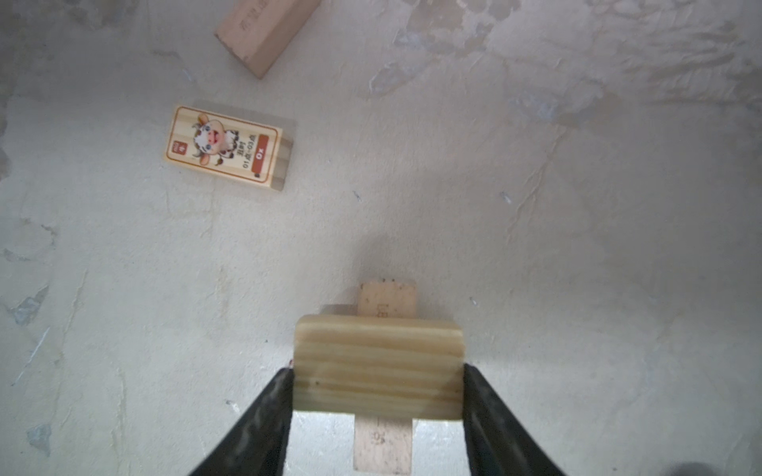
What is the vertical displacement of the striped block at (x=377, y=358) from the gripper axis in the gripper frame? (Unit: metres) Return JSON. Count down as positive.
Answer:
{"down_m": -0.009}
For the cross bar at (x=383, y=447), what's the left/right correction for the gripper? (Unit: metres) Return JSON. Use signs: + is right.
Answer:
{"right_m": 0.004}
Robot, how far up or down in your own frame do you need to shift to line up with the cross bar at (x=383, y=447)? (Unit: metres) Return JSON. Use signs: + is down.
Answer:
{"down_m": 0.037}
